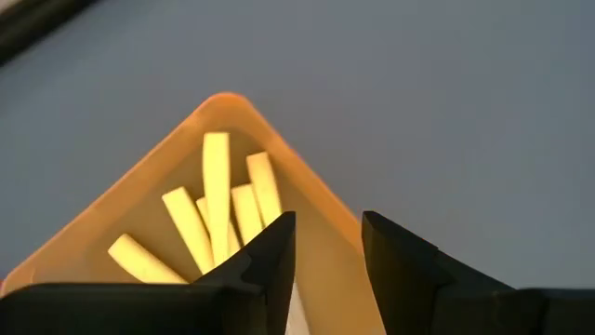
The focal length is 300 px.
Looking at this photo, what's the depth of the spot at pixel x=438, y=73? Reply in plain English.

I'd say 29.0cm.

Looking at this photo, what's the depth of the spot at pixel x=244, y=120? Reply in plain English.

I'd say 24.9cm.

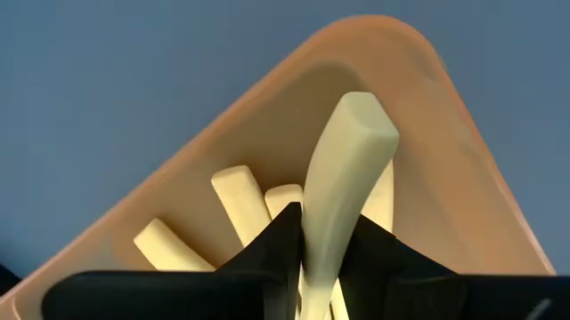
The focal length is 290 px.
Looking at this photo, what's the depth of the spot at pixel x=461, y=116? Reply in plain English.

I'd say 12.8cm.

Looking at this photo, what's the depth of the spot at pixel x=206, y=229? Reply in plain English.

I'd say 15.4cm.

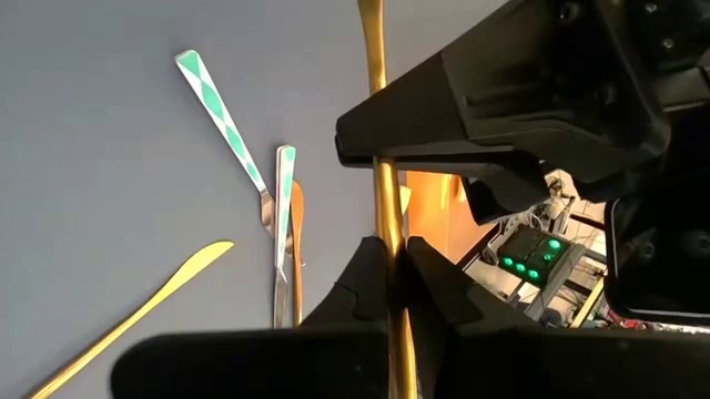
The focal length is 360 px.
Looking at this photo, what's the depth of the spot at pixel x=453, y=169? Reply in plain English.

I'd say 12.3cm.

Looking at this photo, what's the depth of the spot at pixel x=565, y=257? Reply in plain English.

I'd say 340.5cm.

